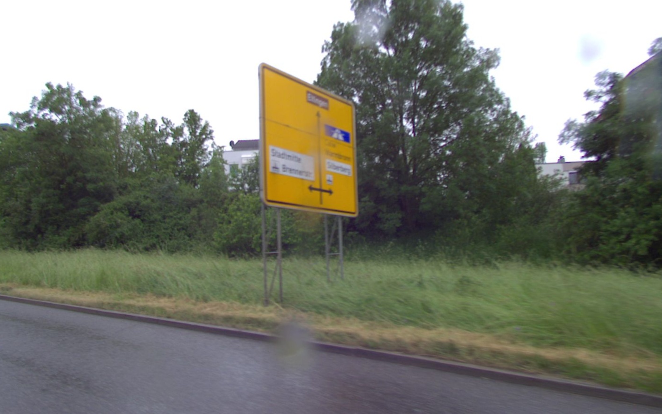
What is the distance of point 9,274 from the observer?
14.2 meters

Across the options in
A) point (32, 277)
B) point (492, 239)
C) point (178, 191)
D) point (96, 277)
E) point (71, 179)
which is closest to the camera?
point (96, 277)

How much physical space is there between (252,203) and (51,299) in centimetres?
1439

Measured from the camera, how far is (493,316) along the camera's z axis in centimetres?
654

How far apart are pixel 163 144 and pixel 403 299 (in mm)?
34438

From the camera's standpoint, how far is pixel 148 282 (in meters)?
10.4

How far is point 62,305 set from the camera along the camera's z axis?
9.72 meters

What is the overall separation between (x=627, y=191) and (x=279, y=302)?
16440 mm

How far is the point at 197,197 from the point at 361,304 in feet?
71.8

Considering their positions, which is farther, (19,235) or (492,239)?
(19,235)

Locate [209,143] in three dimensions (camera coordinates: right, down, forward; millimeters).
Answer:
(-9929, -5013, 37716)

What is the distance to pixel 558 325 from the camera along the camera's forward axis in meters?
6.18

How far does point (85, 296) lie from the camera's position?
10889mm

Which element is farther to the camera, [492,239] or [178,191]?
[178,191]

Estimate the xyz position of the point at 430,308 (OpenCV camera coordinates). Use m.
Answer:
(1.45, 1.45, 7.08)

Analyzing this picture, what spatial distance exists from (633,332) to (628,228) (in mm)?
12102

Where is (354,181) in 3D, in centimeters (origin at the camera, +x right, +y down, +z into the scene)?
(49, -53, 1039)

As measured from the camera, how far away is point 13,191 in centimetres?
3098

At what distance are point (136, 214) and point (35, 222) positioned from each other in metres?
5.72

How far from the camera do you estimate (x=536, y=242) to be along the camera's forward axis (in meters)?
21.0

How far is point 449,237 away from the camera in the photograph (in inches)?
895

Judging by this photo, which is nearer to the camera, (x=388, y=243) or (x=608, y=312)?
(x=608, y=312)

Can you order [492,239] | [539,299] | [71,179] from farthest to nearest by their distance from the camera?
[71,179], [492,239], [539,299]
